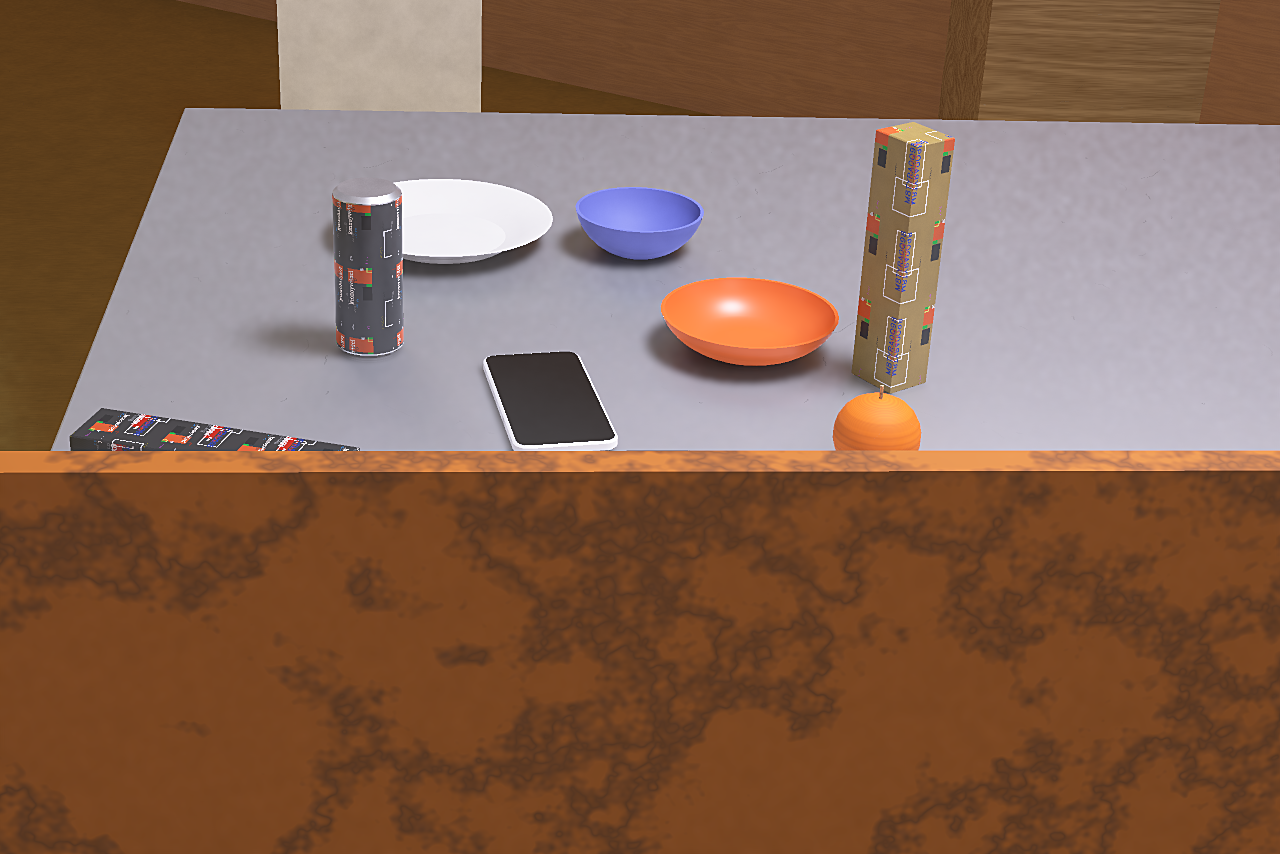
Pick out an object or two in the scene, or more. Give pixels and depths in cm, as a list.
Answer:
- bowl (639, 217): 181.3 cm
- box (902, 255): 148.0 cm

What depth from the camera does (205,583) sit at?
2.866 feet

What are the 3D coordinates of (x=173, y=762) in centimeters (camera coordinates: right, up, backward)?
(-21.7, -15.6, -91.5)

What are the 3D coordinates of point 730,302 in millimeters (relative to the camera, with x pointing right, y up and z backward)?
(76, 104, -1639)

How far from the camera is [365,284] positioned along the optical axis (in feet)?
4.970

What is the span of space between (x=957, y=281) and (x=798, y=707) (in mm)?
879

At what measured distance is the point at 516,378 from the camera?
1507 mm

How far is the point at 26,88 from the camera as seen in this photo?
4.671m

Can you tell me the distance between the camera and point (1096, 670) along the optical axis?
36.88 inches

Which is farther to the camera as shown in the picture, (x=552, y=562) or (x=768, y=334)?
(x=768, y=334)

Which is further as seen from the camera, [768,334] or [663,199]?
[663,199]

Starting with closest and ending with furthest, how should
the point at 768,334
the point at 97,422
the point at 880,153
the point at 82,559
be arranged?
the point at 82,559, the point at 97,422, the point at 880,153, the point at 768,334

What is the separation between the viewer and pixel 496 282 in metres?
1.697

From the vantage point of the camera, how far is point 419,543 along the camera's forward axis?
2.866 feet

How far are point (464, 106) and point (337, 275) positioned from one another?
7.128 ft

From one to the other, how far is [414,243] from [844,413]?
530 millimetres

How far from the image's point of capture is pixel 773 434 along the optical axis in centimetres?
145.9

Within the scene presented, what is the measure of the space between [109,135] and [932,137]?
3283mm
